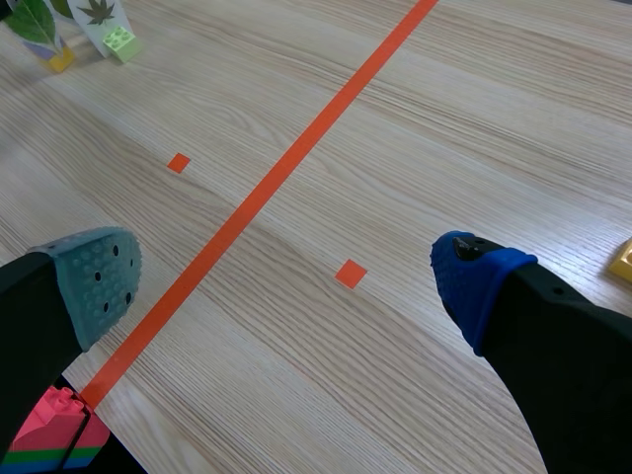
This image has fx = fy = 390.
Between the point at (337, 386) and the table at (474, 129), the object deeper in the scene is the table at (474, 129).
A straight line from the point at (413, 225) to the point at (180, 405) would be 9.3 inches long.
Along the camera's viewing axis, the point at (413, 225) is 13.0 inches out.
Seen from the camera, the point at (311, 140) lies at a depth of 15.1 inches.
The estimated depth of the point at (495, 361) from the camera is 3.7 inches.
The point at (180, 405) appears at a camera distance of 11.7 inches.
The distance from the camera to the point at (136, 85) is 18.3 inches.
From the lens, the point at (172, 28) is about 19.8 inches away.
